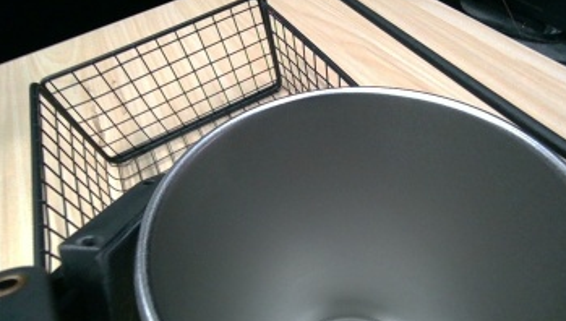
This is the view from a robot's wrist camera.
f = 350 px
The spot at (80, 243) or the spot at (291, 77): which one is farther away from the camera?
the spot at (291, 77)
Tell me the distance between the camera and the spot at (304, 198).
9.6 cm
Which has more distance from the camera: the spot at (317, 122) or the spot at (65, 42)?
the spot at (65, 42)
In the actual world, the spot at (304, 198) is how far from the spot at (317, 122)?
2.2 cm
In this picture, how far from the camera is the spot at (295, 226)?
9.9 cm
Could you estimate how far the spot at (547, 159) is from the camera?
6.5 cm
